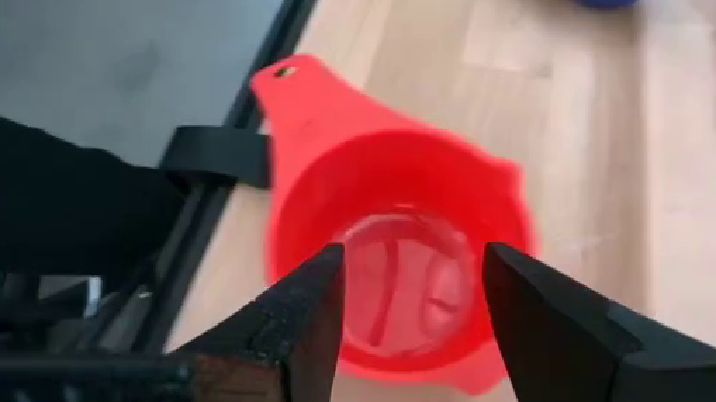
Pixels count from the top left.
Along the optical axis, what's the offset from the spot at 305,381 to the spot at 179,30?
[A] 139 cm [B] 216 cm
A
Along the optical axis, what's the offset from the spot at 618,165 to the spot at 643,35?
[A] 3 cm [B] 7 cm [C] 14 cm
A
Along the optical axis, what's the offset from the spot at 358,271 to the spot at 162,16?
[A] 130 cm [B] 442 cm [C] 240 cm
A
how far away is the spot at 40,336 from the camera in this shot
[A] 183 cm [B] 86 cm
B
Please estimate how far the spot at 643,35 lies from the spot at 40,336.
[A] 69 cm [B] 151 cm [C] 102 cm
C
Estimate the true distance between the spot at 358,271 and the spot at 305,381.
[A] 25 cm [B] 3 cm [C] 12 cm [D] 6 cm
C
